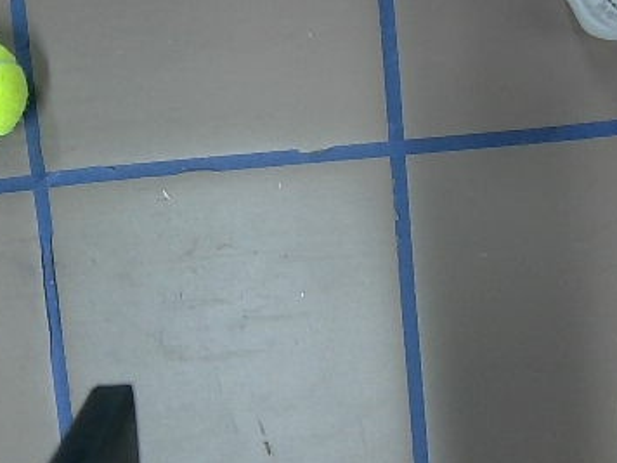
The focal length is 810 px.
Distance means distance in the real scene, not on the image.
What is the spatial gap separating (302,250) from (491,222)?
0.125m

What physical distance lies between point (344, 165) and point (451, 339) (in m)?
0.134

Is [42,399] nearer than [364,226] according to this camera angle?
No

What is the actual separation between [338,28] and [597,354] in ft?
0.885

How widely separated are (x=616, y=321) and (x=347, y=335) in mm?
174

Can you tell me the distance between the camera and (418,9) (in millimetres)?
511

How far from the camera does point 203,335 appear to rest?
1.807 ft

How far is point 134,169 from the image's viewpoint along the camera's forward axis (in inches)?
21.30

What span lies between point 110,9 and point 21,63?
70 millimetres

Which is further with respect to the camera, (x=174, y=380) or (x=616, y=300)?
(x=174, y=380)

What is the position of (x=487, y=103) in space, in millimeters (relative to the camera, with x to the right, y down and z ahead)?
(115, -82, 515)

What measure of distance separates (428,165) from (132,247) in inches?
8.06

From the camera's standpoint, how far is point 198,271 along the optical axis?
54.6 cm

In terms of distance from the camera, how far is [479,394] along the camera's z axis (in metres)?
0.538

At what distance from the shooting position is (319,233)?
0.535 metres

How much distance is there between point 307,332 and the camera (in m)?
0.544

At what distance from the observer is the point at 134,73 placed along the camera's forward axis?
0.533 m

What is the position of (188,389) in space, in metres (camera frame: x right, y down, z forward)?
(-0.082, 0.107, 0.557)

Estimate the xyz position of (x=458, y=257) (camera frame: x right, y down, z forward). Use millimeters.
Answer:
(98, 17, 529)

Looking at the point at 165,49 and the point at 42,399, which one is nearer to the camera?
the point at 165,49

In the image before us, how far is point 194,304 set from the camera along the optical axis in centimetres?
54.9
